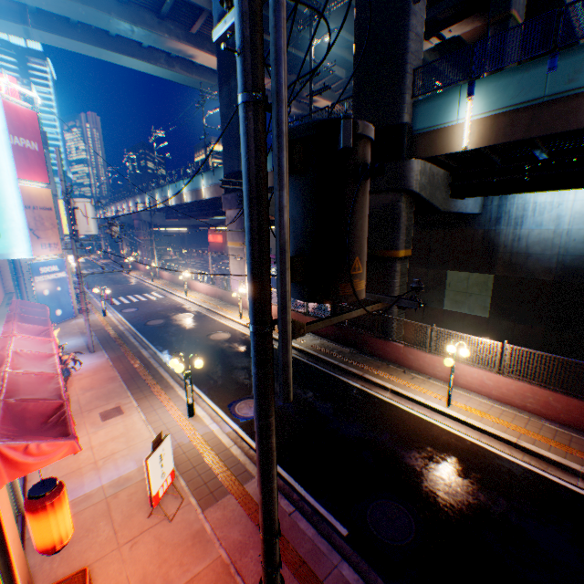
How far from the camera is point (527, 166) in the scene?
13258 mm

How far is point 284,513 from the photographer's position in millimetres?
6605

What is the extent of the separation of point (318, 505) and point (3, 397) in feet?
21.9

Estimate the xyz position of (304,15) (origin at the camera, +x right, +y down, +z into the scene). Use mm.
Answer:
(1045, -23426, 24781)

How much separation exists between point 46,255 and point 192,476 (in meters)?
19.3

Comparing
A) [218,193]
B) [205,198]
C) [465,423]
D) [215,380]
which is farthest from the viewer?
[205,198]

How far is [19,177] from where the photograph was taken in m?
17.5

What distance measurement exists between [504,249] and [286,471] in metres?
19.4

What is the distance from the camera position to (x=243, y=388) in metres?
12.2

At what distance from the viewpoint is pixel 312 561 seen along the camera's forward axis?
564 cm

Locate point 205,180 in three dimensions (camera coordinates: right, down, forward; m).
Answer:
(-8.79, -11.40, 29.78)

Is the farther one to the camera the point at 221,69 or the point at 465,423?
the point at 221,69

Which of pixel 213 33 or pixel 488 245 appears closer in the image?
pixel 213 33

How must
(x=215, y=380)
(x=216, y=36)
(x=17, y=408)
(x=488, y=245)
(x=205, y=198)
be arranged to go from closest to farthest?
(x=216, y=36) → (x=17, y=408) → (x=215, y=380) → (x=488, y=245) → (x=205, y=198)

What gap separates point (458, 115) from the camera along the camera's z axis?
1215cm

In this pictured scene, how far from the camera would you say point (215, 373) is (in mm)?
13453

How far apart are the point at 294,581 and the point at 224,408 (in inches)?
243

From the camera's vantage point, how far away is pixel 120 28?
2486 cm

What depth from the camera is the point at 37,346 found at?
7344 millimetres

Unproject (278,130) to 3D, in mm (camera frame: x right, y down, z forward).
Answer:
(-101, -1235, 2227)

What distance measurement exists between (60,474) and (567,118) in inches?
742

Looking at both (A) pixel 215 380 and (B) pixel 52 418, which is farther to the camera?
(A) pixel 215 380

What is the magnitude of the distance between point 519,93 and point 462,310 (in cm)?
1452
